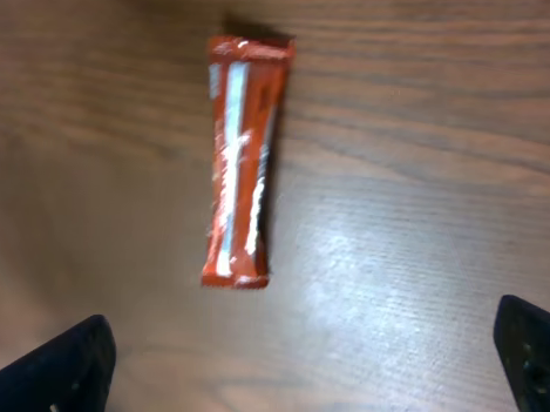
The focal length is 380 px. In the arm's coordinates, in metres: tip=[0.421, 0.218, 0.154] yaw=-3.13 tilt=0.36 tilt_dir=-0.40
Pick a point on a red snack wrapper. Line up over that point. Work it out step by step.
Red snack wrapper: pixel (248, 67)
Where the gripper would land: (377, 188)
Offset right in the image: about -0.076 m
Offset up in the image: about 0.071 m
Image right, in the arm's axes = (cos(yaw), sin(yaw)) = (cos(-3.13), sin(-3.13)) = (-1.000, -0.012)
Image up, in the arm's axes = (-sin(yaw), cos(yaw)) = (0.012, -1.000)
Move = offset right * image right + offset up * image up = -0.076 * (-1.000, -0.012) + 0.071 * (0.012, -1.000) = (0.077, -0.070) m
New position = tip + move = (0.421, 0.218) + (0.077, -0.070) = (0.498, 0.148) m
Distance to move = sqrt(0.077^2 + (-0.070)^2) = 0.104 m
Lined up to begin with (within 0.02 m)? 0.104 >= 0.02, so no
